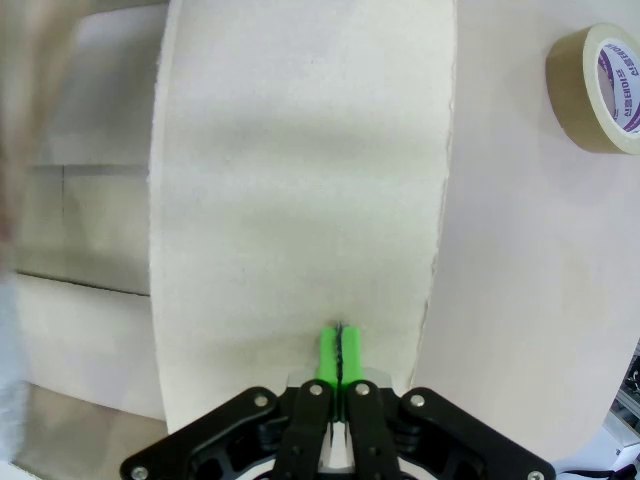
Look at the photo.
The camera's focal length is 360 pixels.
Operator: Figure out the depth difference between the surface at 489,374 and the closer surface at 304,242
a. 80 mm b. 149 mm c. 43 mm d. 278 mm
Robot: b
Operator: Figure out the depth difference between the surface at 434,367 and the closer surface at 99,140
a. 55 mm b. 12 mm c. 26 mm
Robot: a
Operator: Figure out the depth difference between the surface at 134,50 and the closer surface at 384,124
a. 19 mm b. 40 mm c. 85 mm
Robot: c
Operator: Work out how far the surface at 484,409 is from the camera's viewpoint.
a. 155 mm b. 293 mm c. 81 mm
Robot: b
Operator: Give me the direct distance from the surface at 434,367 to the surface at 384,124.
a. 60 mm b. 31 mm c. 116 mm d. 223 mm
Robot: d
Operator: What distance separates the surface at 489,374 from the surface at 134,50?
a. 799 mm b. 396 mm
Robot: b
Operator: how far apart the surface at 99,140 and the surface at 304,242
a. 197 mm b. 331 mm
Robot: a
